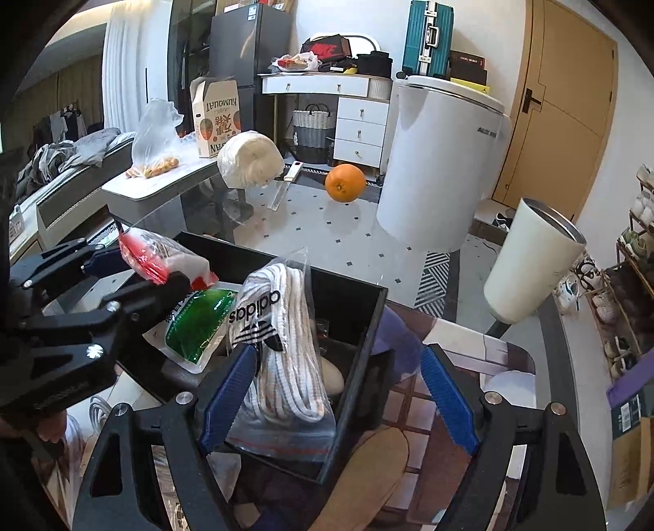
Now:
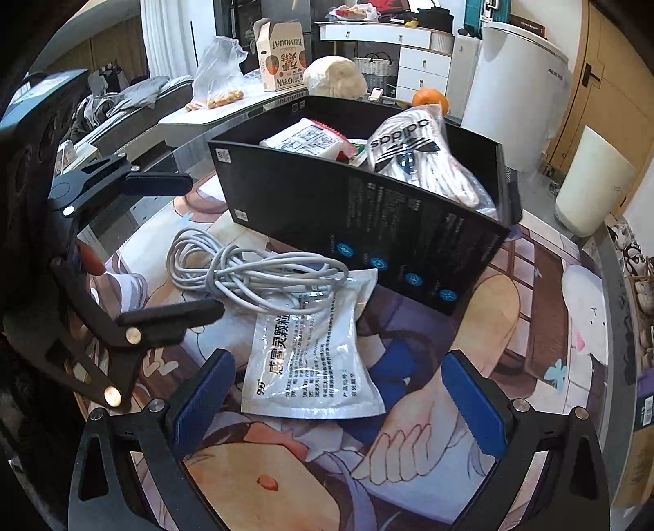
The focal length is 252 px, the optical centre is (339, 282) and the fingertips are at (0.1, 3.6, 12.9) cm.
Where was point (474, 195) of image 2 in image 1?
[318, 404]
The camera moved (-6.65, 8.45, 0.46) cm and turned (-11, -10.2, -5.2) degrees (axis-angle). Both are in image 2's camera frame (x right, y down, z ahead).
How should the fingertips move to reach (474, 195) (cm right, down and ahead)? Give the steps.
In image 1: (318, 404)
Lens distortion: too large to triangulate
Estimated depth ~ 11.5 cm
Right of the camera ~ 7.3 cm
Down from the camera ~ -4.7 cm
Offset = (right, down, depth) - fingertips = (7.3, -4.7, 11.5) - (0.1, 3.6, 12.9) = (7.2, -8.3, -1.4) cm
Between the fingers? no
